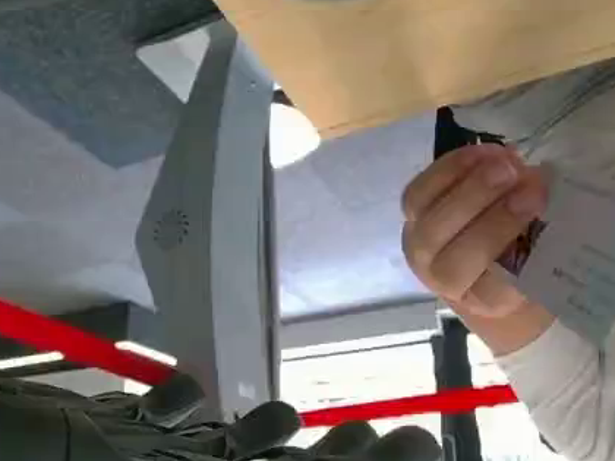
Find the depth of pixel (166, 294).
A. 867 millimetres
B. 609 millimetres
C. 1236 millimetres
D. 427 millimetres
C.
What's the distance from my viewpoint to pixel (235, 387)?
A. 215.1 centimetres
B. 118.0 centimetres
B.
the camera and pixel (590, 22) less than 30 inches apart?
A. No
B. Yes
B.
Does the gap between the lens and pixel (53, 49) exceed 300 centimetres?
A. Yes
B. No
B.
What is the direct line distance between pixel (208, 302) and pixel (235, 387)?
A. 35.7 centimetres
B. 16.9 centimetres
B.
